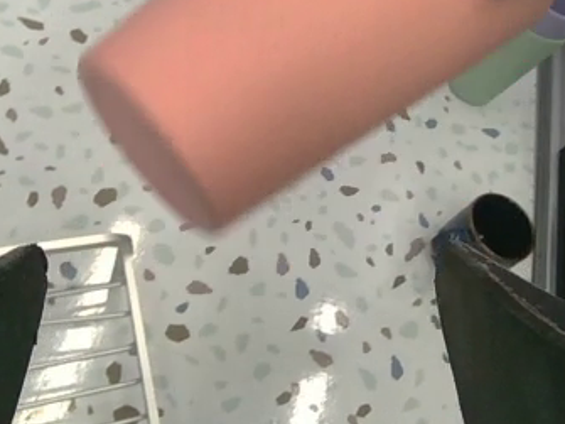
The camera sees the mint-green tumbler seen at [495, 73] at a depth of 0.680 m.
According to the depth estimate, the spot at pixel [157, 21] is 0.164 m from the camera.
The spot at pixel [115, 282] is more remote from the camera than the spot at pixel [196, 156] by 0.367 m.
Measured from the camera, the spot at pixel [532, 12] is 0.183 m away.
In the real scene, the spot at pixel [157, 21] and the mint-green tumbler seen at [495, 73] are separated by 0.584 m, point to point.
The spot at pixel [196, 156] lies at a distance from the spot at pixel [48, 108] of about 0.469 m.
